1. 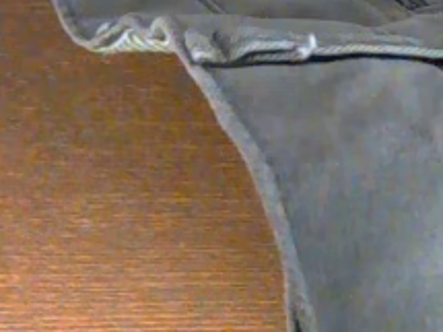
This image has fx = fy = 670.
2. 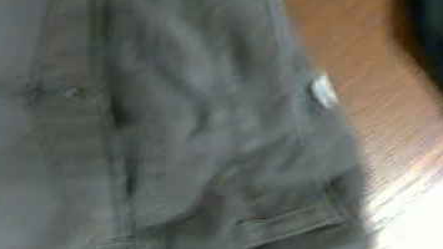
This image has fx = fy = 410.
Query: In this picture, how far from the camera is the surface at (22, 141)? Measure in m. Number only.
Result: 0.214
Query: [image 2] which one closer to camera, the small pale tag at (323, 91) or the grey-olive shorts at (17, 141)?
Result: grey-olive shorts
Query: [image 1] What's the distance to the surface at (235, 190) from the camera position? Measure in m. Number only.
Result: 0.260
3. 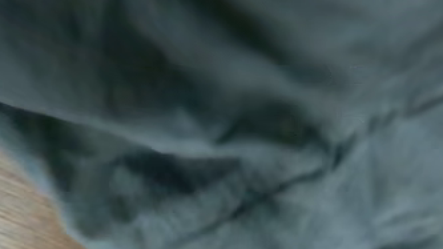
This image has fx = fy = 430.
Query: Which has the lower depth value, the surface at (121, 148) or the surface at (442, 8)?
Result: surface at (442, 8)
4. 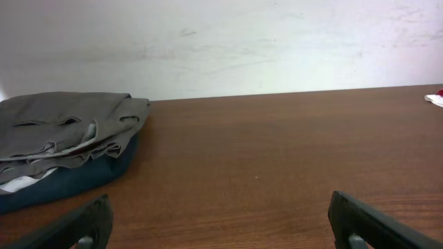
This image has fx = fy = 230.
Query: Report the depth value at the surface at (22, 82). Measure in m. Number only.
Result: 0.579
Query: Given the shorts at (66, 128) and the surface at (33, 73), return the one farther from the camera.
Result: surface at (33, 73)
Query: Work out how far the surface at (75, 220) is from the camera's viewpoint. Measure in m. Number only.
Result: 0.072
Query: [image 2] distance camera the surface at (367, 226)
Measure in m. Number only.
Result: 0.254
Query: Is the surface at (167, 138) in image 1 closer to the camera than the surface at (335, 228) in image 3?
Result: No.
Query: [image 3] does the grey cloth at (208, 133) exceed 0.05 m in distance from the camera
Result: Yes.
